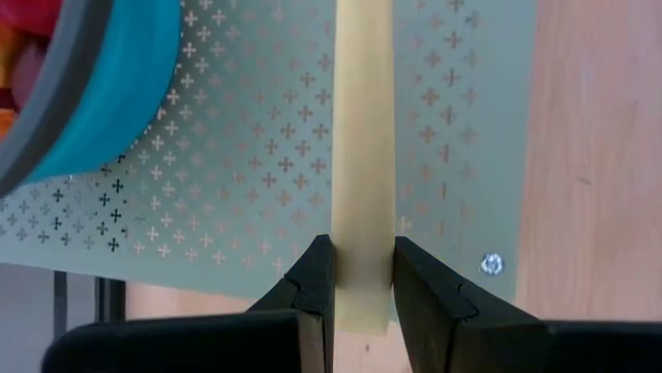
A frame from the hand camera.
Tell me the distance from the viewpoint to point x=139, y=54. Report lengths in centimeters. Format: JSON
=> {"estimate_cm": 12.5}
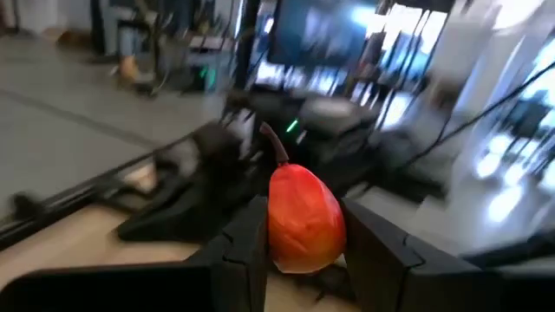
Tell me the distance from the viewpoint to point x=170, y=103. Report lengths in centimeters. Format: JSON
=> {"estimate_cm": 427.4}
